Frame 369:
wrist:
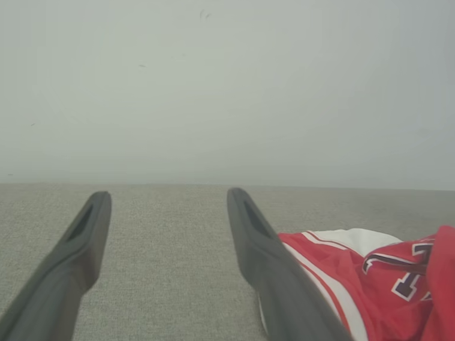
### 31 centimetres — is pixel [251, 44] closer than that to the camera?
No

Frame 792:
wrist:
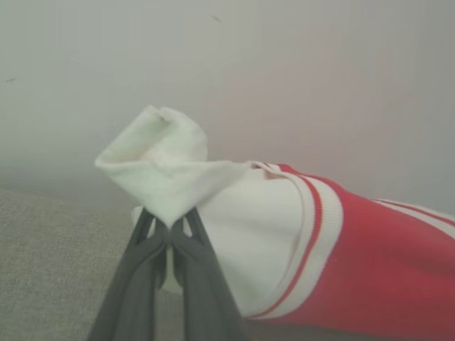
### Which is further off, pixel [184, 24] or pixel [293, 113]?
Pixel [293, 113]

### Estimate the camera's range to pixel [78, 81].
~32.9 centimetres

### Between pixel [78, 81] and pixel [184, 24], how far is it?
~14.1 centimetres

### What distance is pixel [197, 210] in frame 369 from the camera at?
~39.1 centimetres

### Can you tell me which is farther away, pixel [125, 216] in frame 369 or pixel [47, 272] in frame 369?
Pixel [125, 216] in frame 369

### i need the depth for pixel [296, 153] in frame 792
~42.3 centimetres

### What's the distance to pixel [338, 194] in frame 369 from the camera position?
~50.5 centimetres

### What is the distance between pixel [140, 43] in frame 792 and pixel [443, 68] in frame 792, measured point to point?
~35.8 centimetres

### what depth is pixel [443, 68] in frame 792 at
~38.3 centimetres

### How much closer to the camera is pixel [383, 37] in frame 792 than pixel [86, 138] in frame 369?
19.0 centimetres

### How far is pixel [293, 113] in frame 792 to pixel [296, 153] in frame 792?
~6.1 centimetres

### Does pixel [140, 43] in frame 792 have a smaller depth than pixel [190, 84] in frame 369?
Yes

